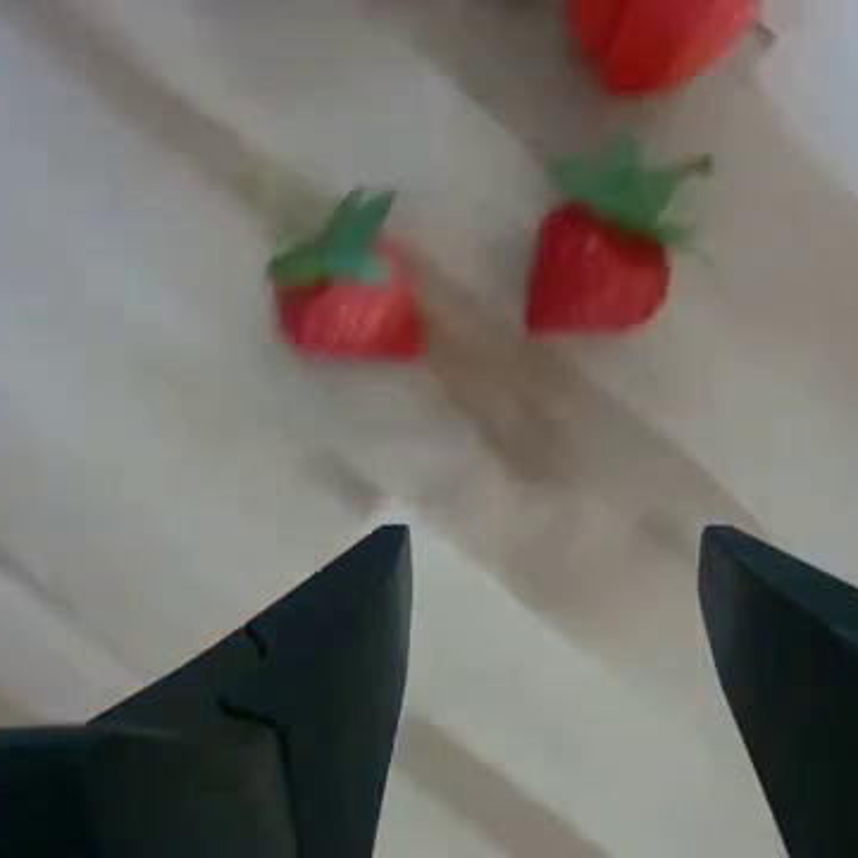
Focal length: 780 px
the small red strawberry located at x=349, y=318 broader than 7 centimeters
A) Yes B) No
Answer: B) No
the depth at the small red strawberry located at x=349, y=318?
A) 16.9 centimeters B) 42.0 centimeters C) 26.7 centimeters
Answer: A) 16.9 centimeters
